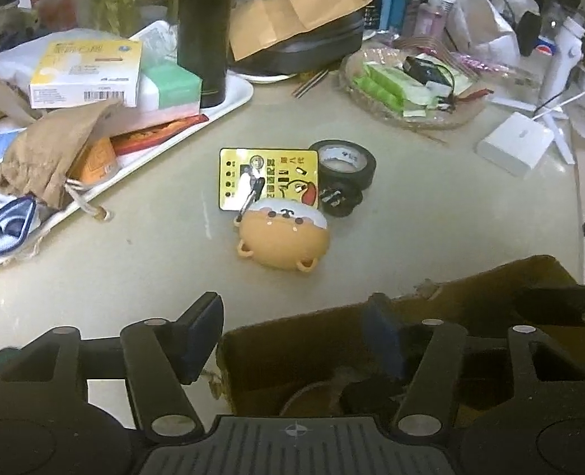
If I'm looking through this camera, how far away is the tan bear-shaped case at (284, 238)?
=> roughly 30.4 cm
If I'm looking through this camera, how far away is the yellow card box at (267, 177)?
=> roughly 35.0 cm
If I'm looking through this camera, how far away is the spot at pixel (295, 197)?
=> roughly 35.4 cm
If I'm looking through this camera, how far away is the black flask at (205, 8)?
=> roughly 41.7 cm
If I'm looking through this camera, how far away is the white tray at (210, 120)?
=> roughly 45.0 cm
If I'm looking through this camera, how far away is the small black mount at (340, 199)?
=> roughly 37.2 cm
